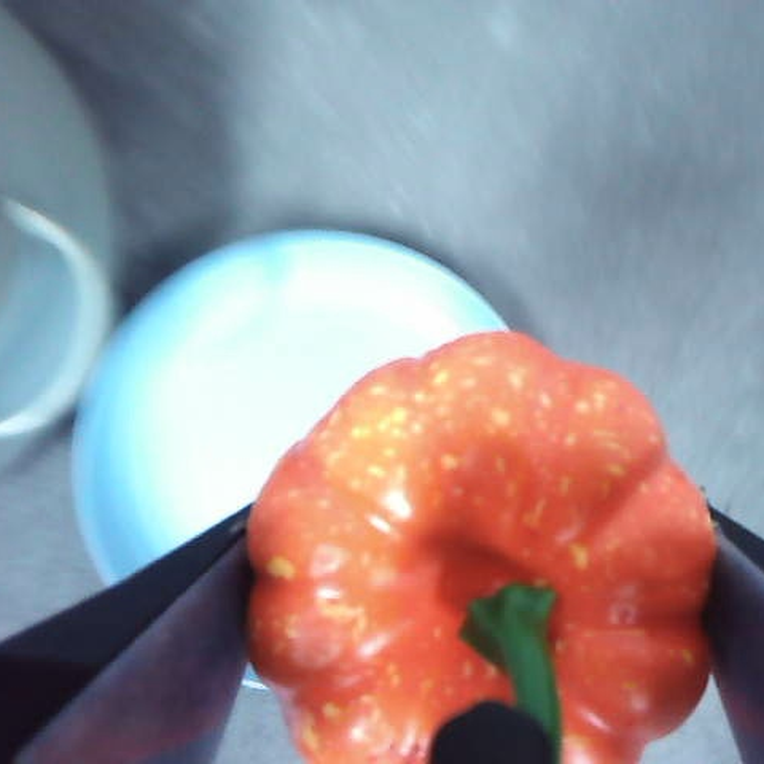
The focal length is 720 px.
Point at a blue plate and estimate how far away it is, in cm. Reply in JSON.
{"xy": [261, 397], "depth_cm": 33.4}
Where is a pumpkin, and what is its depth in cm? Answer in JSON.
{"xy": [484, 549], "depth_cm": 10.3}
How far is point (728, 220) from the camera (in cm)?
37.3
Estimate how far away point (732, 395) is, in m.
0.372
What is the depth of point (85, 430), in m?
0.304
